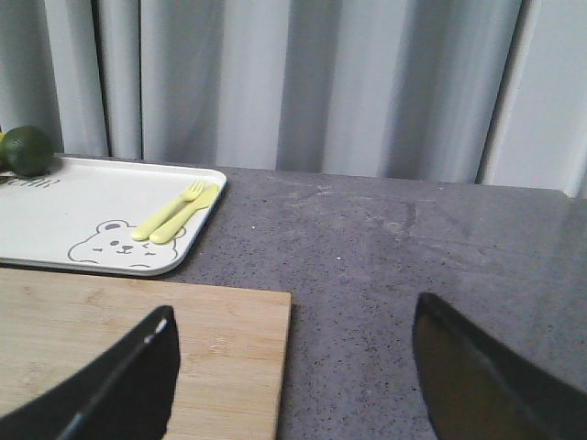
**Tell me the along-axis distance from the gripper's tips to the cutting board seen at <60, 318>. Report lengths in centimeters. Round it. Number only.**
22

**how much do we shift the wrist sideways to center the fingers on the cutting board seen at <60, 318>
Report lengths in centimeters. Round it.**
left by 19

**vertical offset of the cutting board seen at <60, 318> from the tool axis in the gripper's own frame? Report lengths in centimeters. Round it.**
down by 14

